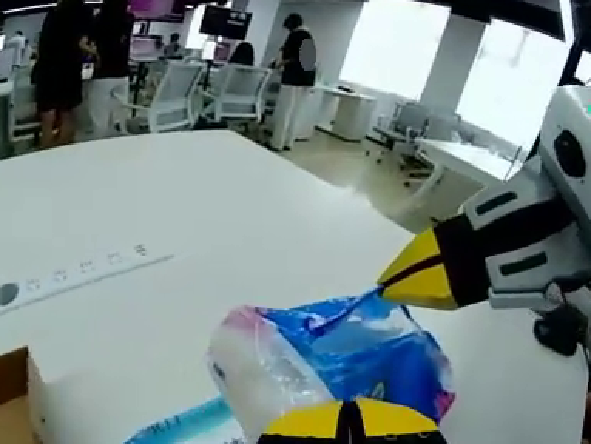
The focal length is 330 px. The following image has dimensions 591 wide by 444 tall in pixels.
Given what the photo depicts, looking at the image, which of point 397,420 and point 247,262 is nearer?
point 397,420

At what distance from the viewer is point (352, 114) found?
4568mm

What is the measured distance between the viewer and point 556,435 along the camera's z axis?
232 millimetres

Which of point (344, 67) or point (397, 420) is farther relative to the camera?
point (344, 67)

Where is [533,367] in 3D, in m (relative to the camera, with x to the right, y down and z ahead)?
(0.330, 0.203, 0.336)

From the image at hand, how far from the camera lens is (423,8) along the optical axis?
4212 mm

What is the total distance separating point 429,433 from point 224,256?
15.92 inches

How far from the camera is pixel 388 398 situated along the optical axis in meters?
0.132

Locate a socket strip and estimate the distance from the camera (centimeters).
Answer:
[77,275], 35.1 centimeters

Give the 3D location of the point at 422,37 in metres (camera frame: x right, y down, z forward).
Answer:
(1.851, -3.017, 4.338)

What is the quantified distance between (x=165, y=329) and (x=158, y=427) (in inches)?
5.45

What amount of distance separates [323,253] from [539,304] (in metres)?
0.387

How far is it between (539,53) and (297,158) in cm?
371.9

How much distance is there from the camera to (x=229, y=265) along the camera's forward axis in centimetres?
43.3

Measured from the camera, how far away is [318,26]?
217.56 inches

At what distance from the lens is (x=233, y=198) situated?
0.616 meters

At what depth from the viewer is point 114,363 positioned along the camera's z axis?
0.262 meters

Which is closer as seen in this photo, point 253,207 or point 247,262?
point 247,262
